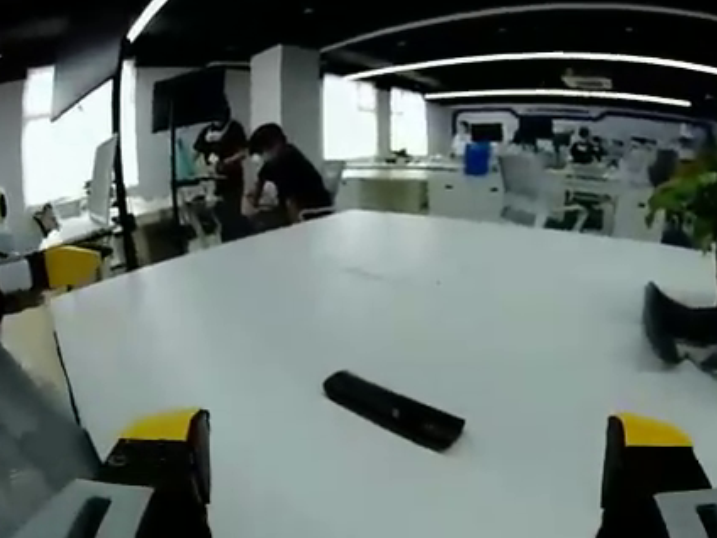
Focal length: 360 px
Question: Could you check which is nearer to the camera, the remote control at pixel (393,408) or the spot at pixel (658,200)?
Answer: The remote control at pixel (393,408) is in front.

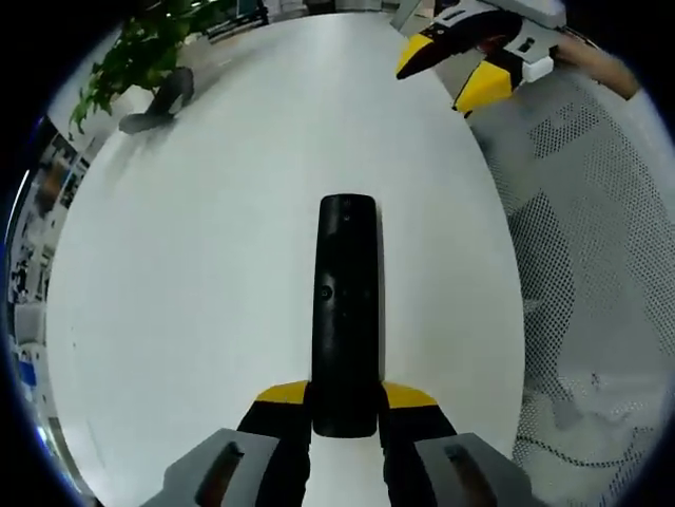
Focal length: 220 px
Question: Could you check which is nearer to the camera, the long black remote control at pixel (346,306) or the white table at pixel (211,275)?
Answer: The long black remote control is in front.

